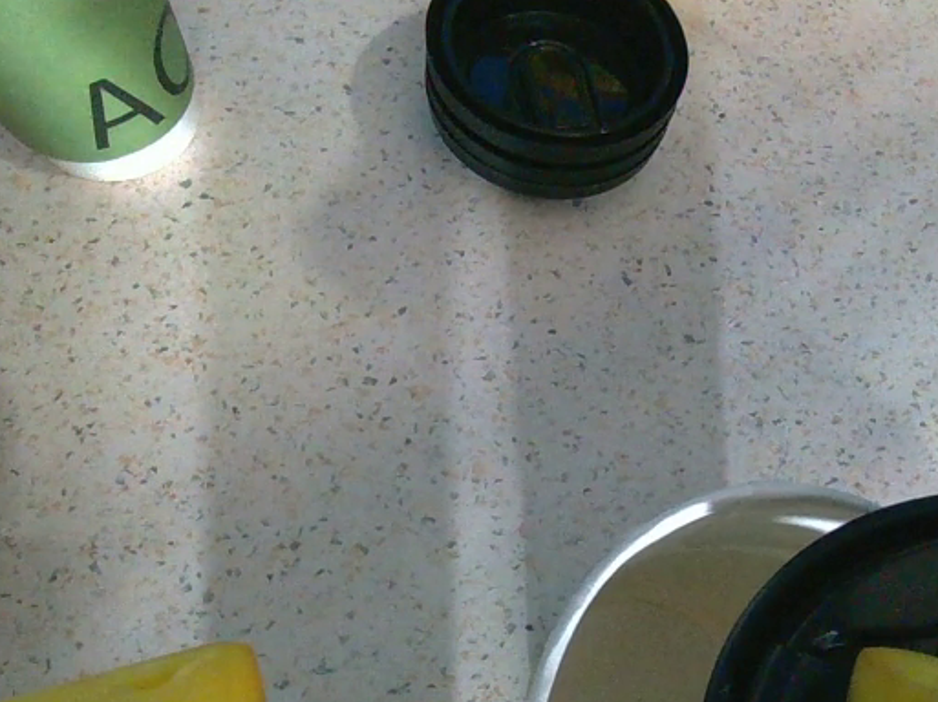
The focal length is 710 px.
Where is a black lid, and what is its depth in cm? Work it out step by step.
Pixel: (553, 83)
Edges: (428, 92), (679, 92)
Span in the image = 679 - 428 = 251 px
True span ≈ 8.4 cm
Depth = focal length * true span / span in the image = 710 * 8.4 / 251 = 23.8 cm
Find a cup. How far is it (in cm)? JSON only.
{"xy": [81, 70], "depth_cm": 21.0}
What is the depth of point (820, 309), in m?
0.260
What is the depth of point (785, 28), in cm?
30.4
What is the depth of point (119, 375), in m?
0.235
